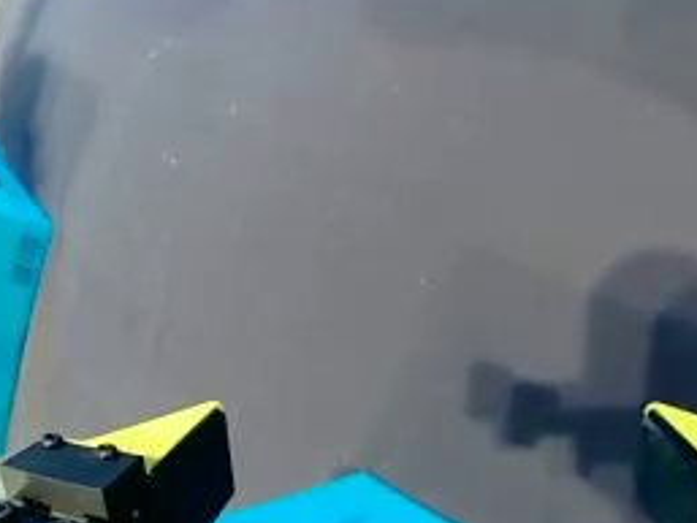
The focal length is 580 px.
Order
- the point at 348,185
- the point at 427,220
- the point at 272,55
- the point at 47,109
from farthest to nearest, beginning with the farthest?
the point at 47,109, the point at 272,55, the point at 348,185, the point at 427,220

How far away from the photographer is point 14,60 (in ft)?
2.292

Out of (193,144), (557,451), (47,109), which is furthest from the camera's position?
(47,109)

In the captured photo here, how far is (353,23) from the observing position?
0.359m

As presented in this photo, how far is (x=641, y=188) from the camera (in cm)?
25.0

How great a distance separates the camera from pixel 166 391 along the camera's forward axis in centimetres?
41.1

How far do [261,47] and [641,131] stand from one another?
0.908 ft

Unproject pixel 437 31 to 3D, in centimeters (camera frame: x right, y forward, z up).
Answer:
(5.2, 32.3, 13.9)

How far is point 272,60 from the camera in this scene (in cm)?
39.5

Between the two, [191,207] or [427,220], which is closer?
[427,220]

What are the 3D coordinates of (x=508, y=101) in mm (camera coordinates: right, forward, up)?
(86, 293, 86)

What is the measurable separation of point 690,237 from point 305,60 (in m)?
0.271

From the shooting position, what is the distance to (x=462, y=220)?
300 millimetres

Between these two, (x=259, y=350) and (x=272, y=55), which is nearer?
(x=259, y=350)

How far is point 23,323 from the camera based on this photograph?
1.780 ft

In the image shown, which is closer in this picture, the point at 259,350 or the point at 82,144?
the point at 259,350

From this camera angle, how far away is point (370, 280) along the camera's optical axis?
1.071 ft

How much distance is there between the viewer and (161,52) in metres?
0.476

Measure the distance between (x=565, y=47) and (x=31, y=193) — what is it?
0.571 meters

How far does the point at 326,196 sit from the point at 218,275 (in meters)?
0.102

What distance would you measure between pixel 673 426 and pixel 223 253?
33.6cm

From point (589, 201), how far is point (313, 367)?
0.605ft

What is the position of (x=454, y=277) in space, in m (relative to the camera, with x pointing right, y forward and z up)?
(0.055, 0.299, -0.009)
